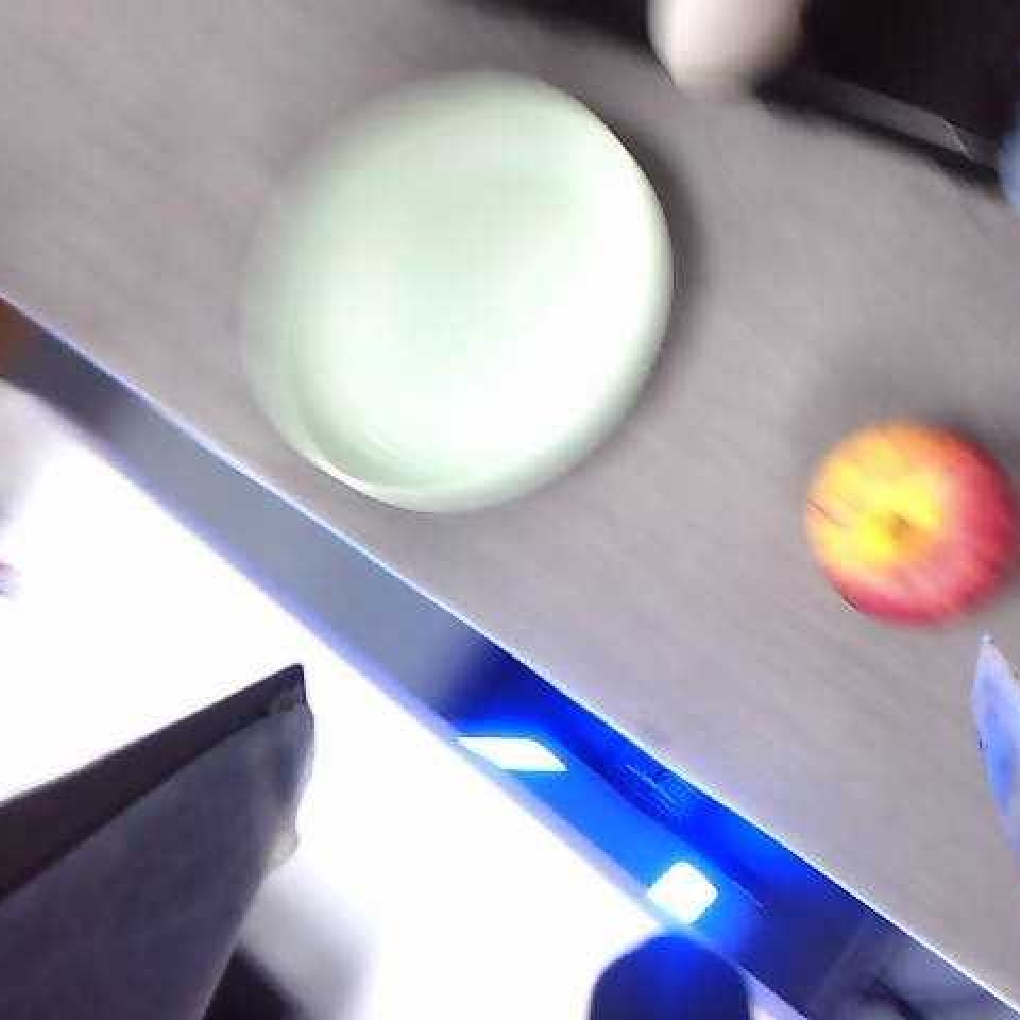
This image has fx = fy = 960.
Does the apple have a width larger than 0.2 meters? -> No
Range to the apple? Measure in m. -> Roughly 0.319 meters
